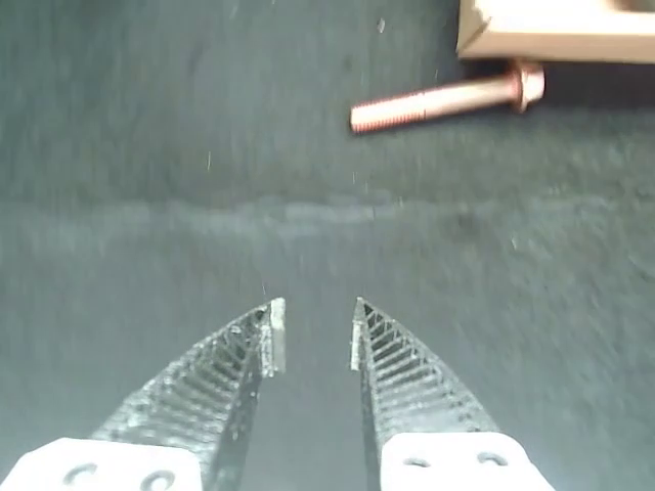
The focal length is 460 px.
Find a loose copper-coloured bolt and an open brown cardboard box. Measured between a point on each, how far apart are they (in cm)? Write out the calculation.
Loose copper-coloured bolt: at (440, 97), depth ~ 18.1 cm
Open brown cardboard box: at (553, 31), depth ~ 15.1 cm
Gap in the image plane ~ 3.2 cm
Depth gap = 18.1 - 15.1 = 3.0 cm
Distance = sqrt(gap in the image plane**2 + depth gap**2) = sqrt(3.2**2 + 3.0**2) = 4.4 cm
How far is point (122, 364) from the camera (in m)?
0.214
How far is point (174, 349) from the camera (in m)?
0.212
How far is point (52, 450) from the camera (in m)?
0.074
